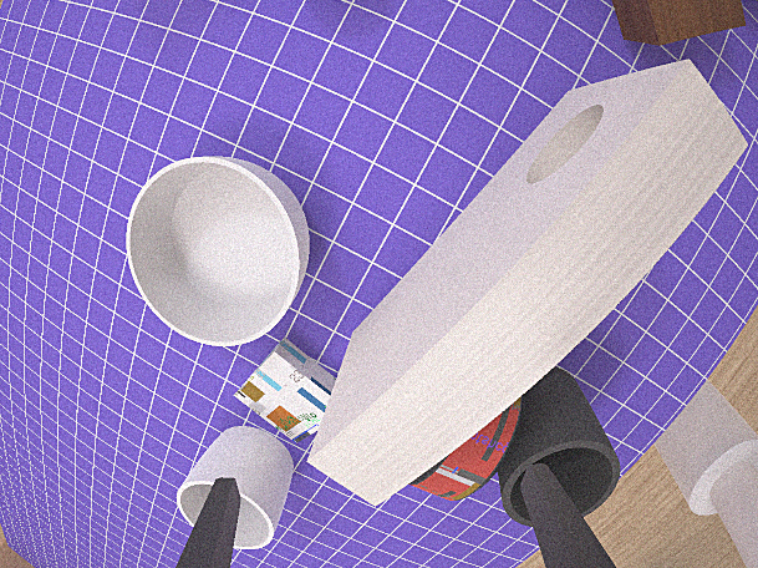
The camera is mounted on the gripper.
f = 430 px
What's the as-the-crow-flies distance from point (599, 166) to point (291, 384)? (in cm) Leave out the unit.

21.7

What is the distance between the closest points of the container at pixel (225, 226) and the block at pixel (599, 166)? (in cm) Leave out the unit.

4.1

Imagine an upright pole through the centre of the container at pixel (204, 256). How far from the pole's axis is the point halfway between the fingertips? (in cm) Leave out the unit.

10.8

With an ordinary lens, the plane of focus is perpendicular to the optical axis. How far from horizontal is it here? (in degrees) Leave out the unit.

20

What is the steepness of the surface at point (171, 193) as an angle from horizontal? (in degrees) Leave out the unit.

80

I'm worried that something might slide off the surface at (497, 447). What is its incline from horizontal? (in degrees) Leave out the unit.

27

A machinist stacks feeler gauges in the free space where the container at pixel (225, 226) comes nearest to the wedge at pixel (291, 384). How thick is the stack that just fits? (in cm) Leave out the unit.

2.0

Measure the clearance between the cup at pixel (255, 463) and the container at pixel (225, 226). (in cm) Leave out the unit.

9.0

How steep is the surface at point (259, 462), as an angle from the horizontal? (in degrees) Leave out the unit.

87

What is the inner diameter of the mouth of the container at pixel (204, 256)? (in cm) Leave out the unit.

10.0

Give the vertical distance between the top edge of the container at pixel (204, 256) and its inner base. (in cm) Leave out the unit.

3.9

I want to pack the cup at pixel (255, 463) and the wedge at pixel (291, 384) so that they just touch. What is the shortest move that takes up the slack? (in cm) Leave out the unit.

0.8

